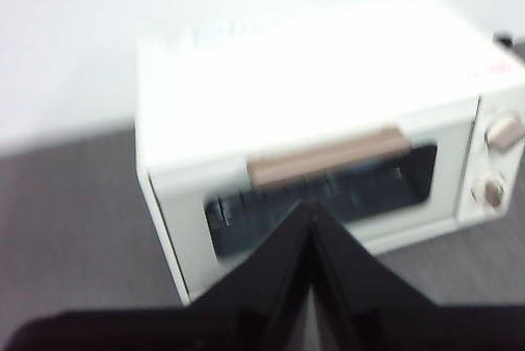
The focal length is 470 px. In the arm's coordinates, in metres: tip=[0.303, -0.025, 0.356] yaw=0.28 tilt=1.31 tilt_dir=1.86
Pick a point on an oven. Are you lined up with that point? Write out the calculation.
Oven: at (333, 135)
Where the gripper would land if lowered vertically: below the picture
Offset right in the picture ≈ 0.014 m
Offset up in the picture ≈ 0.230 m
Picture right, in the arm's axes = (cos(yaw), sin(yaw)) = (cos(0.28), sin(0.28)) = (0.961, 0.276)
Picture up, in the arm's axes = (-sin(yaw), cos(yaw)) = (-0.276, 0.961)
Move = offset right · picture right + offset up · picture up = 0.014 · (0.961, 0.276) + 0.230 · (-0.276, 0.961) = (-0.050, 0.225) m
Target = tip + move = (0.303, -0.025) + (-0.050, 0.225) = (0.253, 0.200) m
Length of the move = √((-0.050)² + 0.225²) = 0.230 m
Lined up (within 0.02 m)? 0.230 ≥ 0.02, so no
